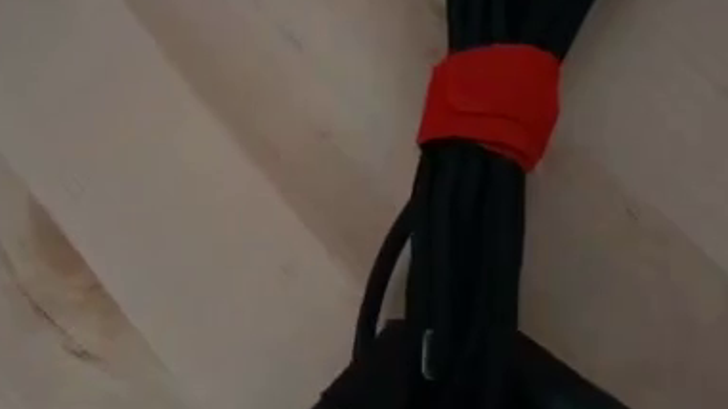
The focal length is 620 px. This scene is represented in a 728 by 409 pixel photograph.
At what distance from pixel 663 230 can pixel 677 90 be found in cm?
2.6

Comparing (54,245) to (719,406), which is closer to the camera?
(719,406)

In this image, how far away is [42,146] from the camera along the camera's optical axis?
0.466 ft

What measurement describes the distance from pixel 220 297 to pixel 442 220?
0.054 metres

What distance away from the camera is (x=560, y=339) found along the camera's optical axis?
109mm

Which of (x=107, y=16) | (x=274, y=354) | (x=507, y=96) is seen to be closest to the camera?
(x=507, y=96)

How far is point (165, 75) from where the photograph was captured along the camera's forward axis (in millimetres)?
139

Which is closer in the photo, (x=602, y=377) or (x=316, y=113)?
(x=602, y=377)

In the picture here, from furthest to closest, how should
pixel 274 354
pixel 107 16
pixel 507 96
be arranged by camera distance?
pixel 107 16, pixel 274 354, pixel 507 96

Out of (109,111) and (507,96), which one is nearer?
(507,96)

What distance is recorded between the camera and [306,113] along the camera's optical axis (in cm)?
12.9

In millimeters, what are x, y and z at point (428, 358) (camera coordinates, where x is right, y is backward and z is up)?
(10, -88, -22)

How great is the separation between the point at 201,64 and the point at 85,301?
2.21 inches

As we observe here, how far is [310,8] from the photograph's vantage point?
0.438 ft

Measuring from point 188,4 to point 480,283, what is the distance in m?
0.092

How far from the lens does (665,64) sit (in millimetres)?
114

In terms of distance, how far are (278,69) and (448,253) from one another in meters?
0.061

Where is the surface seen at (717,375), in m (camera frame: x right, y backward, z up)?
(0.062, -0.102, -0.030)

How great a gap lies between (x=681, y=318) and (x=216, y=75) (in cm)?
10.4

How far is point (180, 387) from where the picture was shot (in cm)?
12.4

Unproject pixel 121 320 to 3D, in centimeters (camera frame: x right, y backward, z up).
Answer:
(-5.0, -13.0, -2.4)

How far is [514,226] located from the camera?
93 mm

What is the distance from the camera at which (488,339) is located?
9.2 cm
